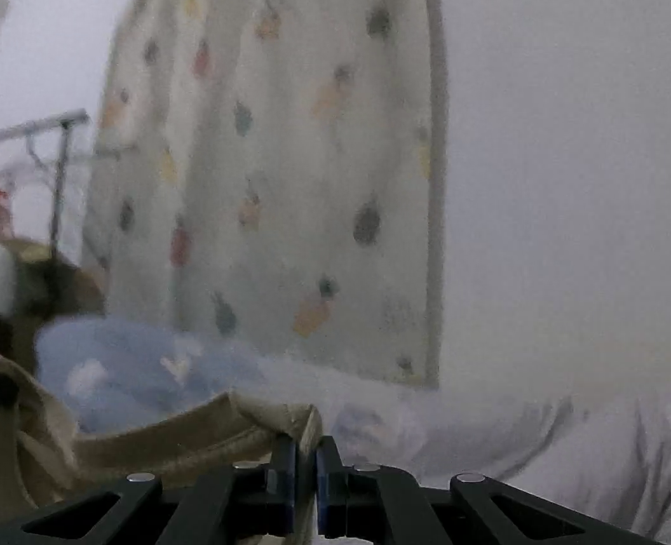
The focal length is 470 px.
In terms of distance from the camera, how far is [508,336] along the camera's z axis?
3.043 feet

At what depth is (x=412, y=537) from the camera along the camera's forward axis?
2.55 inches

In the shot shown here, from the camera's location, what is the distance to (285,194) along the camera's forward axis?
110.3 cm

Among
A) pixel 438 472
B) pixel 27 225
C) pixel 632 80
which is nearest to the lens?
pixel 438 472

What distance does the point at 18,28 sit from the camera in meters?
1.585

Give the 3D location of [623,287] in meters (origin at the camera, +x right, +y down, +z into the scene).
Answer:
(0.586, 0.013, 0.851)

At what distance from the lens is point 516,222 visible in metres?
0.934

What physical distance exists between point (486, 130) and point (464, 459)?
66.7 cm

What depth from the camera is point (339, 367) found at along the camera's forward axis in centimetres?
103.6

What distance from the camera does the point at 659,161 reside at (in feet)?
2.716

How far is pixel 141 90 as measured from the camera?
50.12 inches

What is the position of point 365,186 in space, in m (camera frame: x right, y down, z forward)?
(0.067, -0.189, 1.042)

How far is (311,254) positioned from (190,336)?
37.7 centimetres

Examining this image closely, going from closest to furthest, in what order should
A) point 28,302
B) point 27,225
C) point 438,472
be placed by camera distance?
point 438,472, point 28,302, point 27,225

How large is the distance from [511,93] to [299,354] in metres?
0.752

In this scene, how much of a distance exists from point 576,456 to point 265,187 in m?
0.867

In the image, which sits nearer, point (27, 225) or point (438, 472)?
point (438, 472)

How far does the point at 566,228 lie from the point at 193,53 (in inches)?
41.77

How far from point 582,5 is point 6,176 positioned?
1.926 m

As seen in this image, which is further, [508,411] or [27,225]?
[27,225]

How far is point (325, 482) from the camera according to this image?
3.73 inches

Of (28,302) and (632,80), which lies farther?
(28,302)

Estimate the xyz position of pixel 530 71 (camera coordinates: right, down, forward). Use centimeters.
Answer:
(42.9, -45.2, 93.2)
